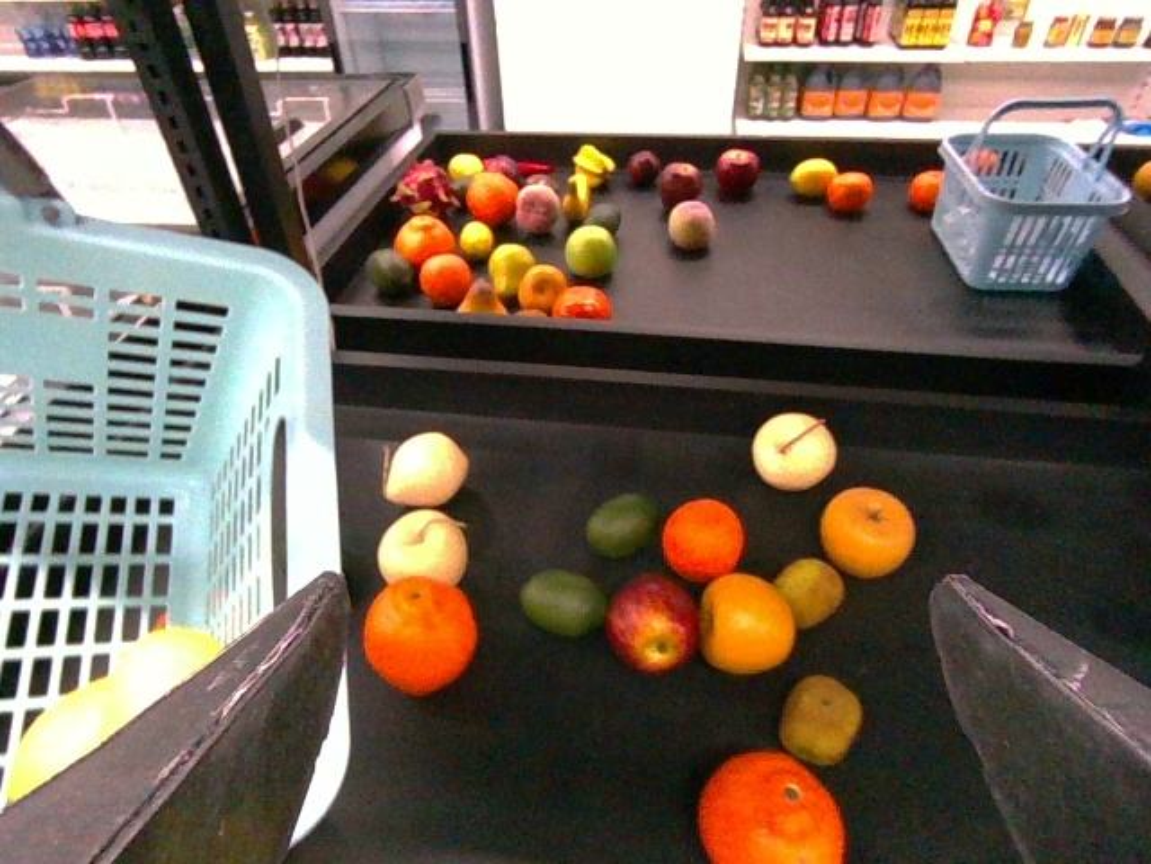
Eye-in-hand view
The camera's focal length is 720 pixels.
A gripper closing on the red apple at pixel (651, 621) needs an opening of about 80 millimetres.
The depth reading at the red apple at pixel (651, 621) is 610 millimetres.
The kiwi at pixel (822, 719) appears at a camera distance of 563 millimetres.
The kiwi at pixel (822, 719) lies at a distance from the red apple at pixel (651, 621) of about 153 millimetres.
